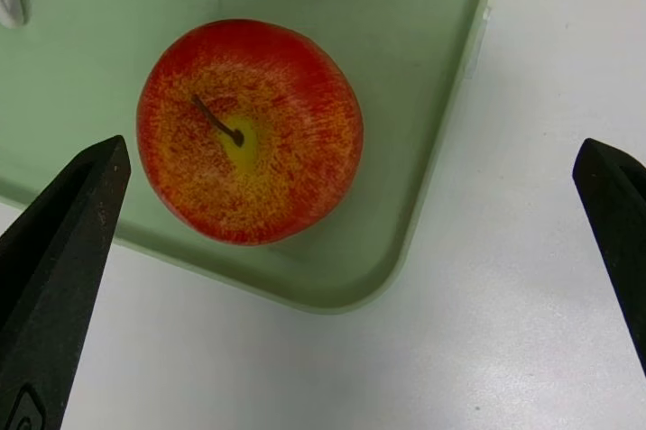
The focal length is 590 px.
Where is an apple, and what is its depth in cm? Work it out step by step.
Position in the image: (247, 105)
Opposite edges: (166, 50), (328, 212)
Size in the image = √((328 − 166)² + (212 − 50)²) = 229 px
True size ≈ 7.4 cm
Distance from the camera = focal length × true size / size in the image = 590 × 7.4 / 229 = 19.1 cm
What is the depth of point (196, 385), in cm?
26.5
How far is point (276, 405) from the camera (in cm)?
25.7
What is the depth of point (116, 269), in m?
0.271
